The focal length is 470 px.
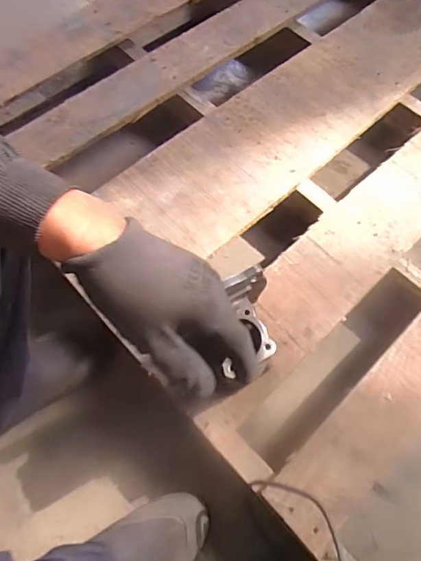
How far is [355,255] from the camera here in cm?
75.5

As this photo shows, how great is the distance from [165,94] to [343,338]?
23.47 inches

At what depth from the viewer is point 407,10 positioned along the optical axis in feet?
3.252

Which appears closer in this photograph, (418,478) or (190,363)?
(190,363)

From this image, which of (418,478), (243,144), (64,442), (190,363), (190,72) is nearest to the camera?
(190,363)

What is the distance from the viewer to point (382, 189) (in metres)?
0.804

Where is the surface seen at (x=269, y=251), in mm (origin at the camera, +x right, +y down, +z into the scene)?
(116, -60, 876)

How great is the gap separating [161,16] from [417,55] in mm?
606

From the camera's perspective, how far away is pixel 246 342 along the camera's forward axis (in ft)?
1.182

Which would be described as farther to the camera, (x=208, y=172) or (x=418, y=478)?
(x=208, y=172)

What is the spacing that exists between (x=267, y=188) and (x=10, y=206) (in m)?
0.563

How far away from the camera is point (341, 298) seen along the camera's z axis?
28.53 inches

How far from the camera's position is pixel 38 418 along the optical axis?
0.793m

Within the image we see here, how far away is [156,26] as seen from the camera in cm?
106.8

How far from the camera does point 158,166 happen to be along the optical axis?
33.42 inches

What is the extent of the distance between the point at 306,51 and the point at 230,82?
220 mm

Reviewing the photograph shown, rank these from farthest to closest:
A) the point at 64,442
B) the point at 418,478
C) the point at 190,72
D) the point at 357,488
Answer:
the point at 190,72 > the point at 64,442 > the point at 418,478 > the point at 357,488

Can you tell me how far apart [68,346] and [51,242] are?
0.517m

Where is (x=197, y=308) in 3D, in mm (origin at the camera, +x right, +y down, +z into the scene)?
(-7, 17, 333)

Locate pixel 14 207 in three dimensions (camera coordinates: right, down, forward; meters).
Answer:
(-0.128, -0.051, 0.322)

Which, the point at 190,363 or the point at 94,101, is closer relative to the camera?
the point at 190,363

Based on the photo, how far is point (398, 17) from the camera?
982 mm

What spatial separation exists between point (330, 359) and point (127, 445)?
0.348 metres
